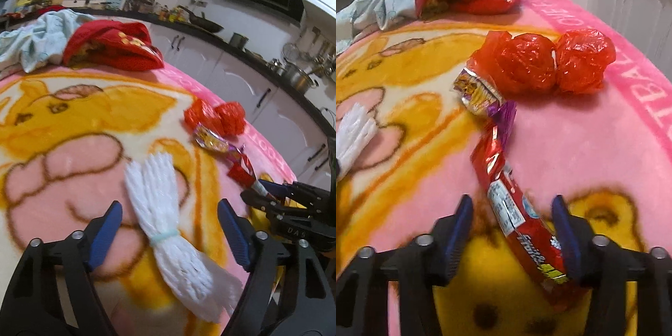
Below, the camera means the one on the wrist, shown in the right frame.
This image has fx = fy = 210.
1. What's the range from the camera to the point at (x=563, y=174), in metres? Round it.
0.13 metres, roughly.
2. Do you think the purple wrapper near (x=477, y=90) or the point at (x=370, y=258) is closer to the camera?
Going with the point at (x=370, y=258).
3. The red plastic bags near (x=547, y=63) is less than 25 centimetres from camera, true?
yes
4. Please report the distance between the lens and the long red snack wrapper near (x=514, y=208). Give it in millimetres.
103 millimetres from the camera.
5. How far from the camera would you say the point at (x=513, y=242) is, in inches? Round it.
Maybe 4 inches.
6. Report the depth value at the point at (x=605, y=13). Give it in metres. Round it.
Roughly 0.88 metres from the viewpoint.
